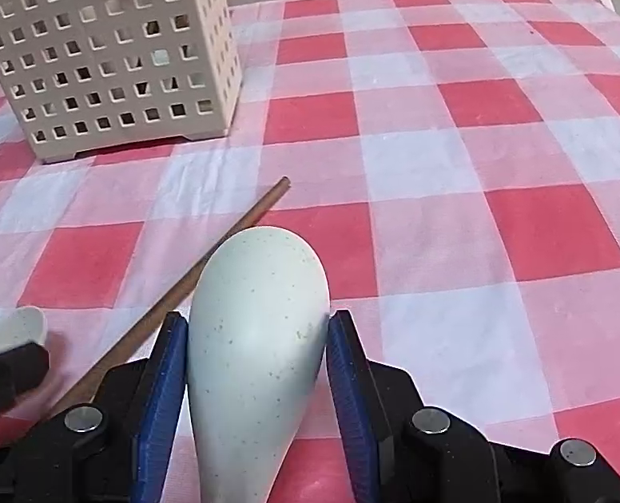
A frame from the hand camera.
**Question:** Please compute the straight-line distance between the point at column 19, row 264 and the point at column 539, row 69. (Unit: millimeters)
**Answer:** Just about 359 millimeters.

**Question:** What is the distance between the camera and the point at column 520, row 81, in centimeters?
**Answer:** Its depth is about 30.1 centimeters.

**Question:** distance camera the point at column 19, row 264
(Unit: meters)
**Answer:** Approximately 0.231 meters.

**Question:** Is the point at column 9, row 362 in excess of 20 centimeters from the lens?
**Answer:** No

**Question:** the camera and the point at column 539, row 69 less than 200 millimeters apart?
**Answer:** No

